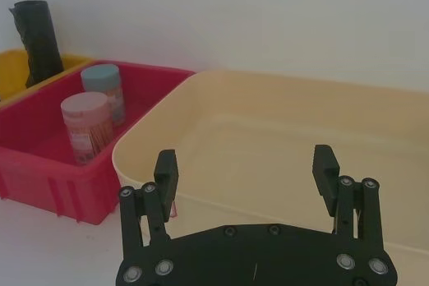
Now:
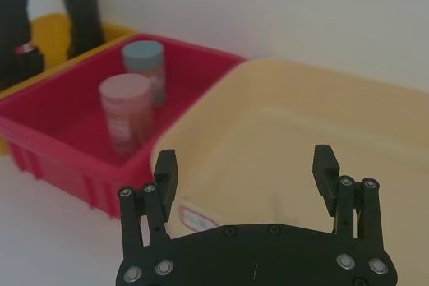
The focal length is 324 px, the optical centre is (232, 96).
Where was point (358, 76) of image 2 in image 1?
[293, 75]
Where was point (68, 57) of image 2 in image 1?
[28, 85]
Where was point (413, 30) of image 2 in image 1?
[330, 31]
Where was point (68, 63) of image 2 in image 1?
[29, 90]
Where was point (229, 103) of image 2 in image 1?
[183, 111]
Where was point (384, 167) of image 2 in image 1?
hidden
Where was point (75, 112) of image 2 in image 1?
[37, 135]
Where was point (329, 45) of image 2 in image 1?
[266, 52]
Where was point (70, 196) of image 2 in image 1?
[37, 209]
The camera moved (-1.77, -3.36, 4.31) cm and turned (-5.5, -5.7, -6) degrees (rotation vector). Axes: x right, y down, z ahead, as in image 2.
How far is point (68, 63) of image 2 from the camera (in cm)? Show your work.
Match in image 1: (29, 90)
Lens distortion: small
Without the rotation = (29, 90) rotated by (5.5, 5.7, 6) degrees = (73, 41)
Parallax in y = 41 - 63 = -22 px
Pixels from centre = 41 - 96 = -55 px
Depth = (focal length × move down - pixels from centre × move ahead) / parallax = (324 × (-3.36) - (-55) × 4.31) / (-22) = (-1088.64 - (-237.05)) / (-22) = -851.59 / (-22) = 38.7 cm
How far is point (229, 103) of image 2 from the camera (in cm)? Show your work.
Match in image 1: (183, 111)
Lens distortion: small
Without the rotation = (183, 111) rotated by (5.5, 5.7, 6) degrees = (216, 76)
Parallax in y = 76 - 103 = -27 px
Pixels from centre = 76 - 96 = -20 px
Depth = (focal length × move down - pixels from centre × move ahead) / parallax = (324 × (-3.36) - (-20) × 4.31) / (-27) = (-1088.64 - (-86.2)) / (-27) = -1002.44 / (-27) = 37.1 cm
